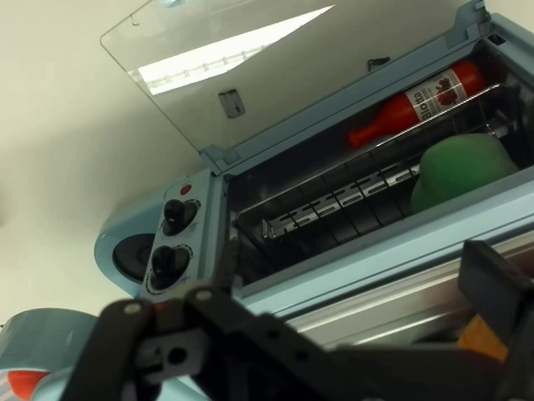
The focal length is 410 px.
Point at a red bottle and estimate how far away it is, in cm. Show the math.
Position in the image: (457, 82)
Opposite edges: (405, 90), (421, 121)
Size in the image = √((421 - 405)² + (121 - 90)²) = 35 px
Physical size ≈ 2.9 cm
Distance = focal length · physical size / size in the image = 410 · 2.9 / 35 = 34.0 cm
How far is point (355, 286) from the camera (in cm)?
23.1
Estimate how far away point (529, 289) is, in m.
0.122
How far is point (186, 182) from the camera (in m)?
0.379
